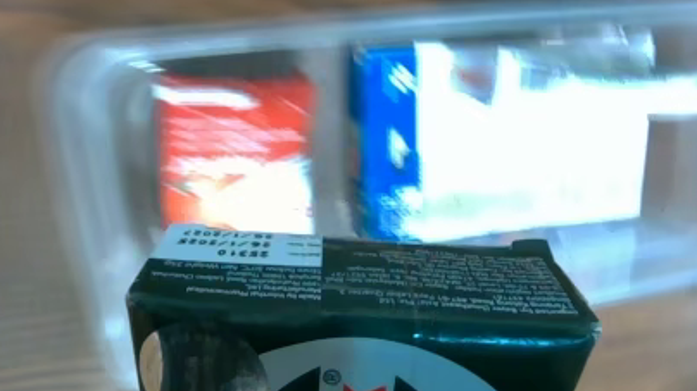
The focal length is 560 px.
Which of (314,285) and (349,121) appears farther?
(349,121)

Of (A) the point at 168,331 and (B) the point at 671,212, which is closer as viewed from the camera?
(A) the point at 168,331

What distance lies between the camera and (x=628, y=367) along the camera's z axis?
419mm

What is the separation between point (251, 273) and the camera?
0.245 feet

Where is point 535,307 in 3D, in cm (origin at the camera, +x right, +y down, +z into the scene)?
(2.4, 1.5, 7.2)

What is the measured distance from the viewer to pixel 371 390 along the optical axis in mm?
70

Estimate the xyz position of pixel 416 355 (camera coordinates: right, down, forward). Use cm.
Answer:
(0.8, 2.0, 6.9)

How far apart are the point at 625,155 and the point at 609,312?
13.1cm

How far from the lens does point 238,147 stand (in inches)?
9.96

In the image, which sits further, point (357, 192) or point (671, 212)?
point (671, 212)

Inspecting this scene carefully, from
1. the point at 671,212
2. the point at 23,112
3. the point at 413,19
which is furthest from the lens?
the point at 671,212

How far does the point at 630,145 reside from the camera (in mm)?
329

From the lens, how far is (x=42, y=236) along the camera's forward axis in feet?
0.908

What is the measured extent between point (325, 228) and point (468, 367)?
25.3cm

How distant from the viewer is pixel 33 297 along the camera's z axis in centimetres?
28.2

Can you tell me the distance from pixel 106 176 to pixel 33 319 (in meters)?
0.087

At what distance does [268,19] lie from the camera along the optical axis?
28.6cm

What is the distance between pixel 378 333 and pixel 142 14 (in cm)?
24.7

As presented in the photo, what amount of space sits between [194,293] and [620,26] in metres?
0.349

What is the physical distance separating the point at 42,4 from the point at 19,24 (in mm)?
14

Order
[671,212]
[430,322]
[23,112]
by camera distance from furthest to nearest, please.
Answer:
[671,212] → [23,112] → [430,322]

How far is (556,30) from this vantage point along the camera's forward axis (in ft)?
1.093

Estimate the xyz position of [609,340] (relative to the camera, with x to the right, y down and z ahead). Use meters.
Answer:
(0.190, 0.106, 0.406)
